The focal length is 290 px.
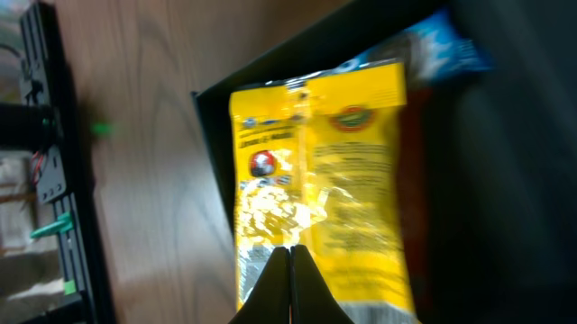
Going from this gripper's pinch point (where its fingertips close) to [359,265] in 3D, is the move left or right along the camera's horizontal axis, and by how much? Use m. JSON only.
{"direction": "right", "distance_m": 0.038}

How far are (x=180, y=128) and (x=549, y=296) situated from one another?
13.35 inches

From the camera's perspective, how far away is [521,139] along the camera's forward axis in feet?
0.618

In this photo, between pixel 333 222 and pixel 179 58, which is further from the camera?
pixel 179 58

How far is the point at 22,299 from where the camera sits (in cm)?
105.2

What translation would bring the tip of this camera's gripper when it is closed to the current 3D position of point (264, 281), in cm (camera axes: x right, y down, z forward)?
(-0.5, -0.6, -2.6)

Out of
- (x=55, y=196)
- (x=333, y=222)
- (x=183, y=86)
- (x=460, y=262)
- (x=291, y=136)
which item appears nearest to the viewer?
(x=333, y=222)

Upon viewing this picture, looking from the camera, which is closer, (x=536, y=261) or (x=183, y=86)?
(x=536, y=261)

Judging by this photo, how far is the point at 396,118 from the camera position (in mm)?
170

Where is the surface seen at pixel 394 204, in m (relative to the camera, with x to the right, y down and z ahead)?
(0.057, 0.023, 0.154)

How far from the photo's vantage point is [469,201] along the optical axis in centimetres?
20.1

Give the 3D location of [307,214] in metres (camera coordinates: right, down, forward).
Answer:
(0.012, 0.030, 0.163)

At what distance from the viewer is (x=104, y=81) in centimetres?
39.2

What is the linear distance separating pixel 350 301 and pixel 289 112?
117mm

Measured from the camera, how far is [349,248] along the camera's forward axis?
0.153m

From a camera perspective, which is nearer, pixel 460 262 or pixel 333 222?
pixel 333 222

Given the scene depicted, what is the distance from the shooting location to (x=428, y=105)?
0.212 metres

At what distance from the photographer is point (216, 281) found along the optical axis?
300mm

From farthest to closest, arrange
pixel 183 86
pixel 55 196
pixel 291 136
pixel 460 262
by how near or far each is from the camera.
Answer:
pixel 55 196 → pixel 183 86 → pixel 460 262 → pixel 291 136

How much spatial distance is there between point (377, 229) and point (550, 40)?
16.7cm

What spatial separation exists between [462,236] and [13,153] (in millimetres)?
508

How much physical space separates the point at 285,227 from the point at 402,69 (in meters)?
0.117

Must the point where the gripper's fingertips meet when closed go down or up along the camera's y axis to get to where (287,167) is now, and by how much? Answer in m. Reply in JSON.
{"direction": "up", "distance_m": 0.031}

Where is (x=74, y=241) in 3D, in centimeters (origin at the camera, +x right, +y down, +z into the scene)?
(-27.9, 10.7, 38.2)

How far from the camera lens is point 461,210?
20.3 centimetres

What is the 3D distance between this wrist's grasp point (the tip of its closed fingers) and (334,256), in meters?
0.068

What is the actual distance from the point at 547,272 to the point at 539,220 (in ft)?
0.107
